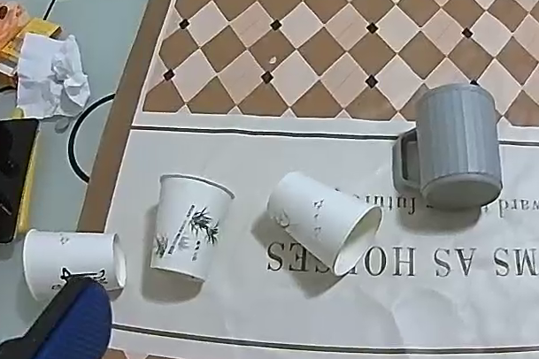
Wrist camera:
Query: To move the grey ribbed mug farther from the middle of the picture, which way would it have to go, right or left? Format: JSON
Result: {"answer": "right"}
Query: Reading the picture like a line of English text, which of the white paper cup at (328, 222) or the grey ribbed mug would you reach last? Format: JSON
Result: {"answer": "the grey ribbed mug"}
